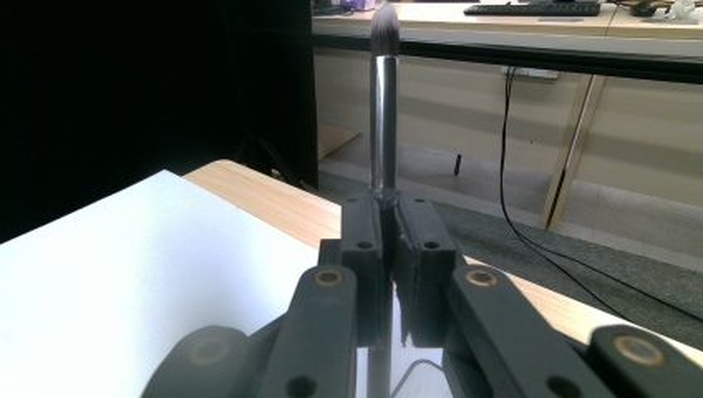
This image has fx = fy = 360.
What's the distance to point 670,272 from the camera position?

124.4 centimeters

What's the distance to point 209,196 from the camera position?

49.8 centimeters

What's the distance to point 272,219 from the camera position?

48.1 centimeters

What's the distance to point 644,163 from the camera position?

112.3 centimeters

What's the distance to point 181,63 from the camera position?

103.2 centimeters

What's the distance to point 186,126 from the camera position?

109.8 centimeters

